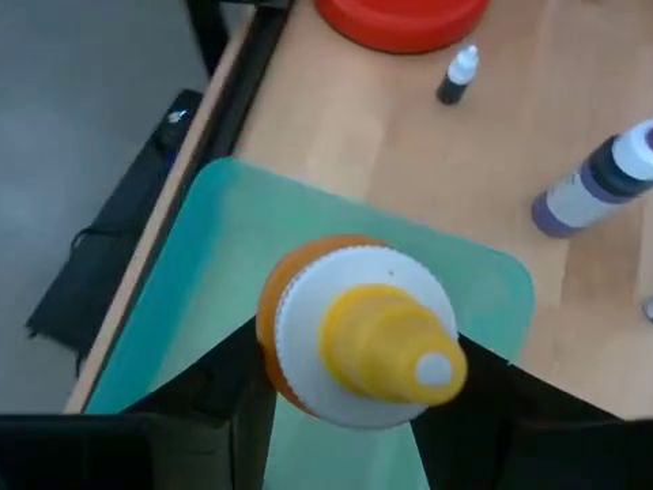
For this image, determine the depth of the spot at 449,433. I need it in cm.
I'd estimate 7.6 centimeters.
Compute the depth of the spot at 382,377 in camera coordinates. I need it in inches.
I'd say 2.4 inches.
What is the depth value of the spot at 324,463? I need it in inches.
10.2 inches or so.
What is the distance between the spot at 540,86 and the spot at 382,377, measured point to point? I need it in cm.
36.1 centimeters or so.
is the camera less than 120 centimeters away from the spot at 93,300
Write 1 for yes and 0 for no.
1
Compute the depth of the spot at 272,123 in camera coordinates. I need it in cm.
The spot at 272,123 sits about 32.4 centimeters away.
